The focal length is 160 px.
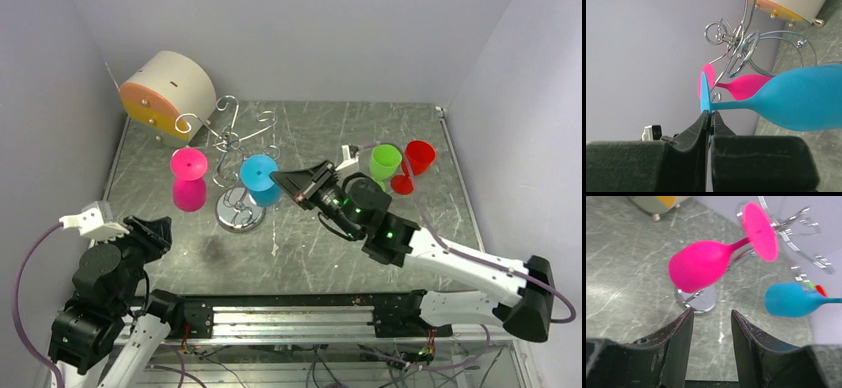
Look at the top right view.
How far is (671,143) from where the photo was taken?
0.076 m

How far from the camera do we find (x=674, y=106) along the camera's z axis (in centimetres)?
66.7

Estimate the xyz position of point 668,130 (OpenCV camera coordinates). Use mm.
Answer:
(-192, 143, 669)

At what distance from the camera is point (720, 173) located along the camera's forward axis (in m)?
0.030

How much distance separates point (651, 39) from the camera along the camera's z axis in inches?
24.67

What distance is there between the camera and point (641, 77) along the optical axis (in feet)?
2.066

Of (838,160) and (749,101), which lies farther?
(838,160)

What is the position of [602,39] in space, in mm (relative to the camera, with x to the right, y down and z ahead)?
(-406, -207, 586)

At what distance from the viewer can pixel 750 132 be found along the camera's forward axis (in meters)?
0.754

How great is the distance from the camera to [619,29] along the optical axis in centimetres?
59.7

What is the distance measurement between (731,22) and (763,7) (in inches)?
7.98

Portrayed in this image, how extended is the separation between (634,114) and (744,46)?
1.803 feet

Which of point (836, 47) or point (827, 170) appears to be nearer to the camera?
point (827, 170)

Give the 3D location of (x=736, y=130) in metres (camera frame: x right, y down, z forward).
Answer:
(0.103, 0.161, 0.737)

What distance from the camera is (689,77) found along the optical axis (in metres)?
0.671

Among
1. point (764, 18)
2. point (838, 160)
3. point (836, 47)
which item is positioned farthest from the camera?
point (764, 18)

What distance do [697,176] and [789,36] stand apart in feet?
2.396

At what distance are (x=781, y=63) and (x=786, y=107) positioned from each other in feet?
1.828

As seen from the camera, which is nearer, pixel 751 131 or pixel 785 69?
pixel 785 69

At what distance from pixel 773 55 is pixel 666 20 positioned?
49.9cm

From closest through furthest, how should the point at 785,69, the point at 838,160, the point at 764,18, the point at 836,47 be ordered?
the point at 838,160 < the point at 836,47 < the point at 785,69 < the point at 764,18

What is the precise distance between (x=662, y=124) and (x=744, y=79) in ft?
1.482

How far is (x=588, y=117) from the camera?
598 millimetres
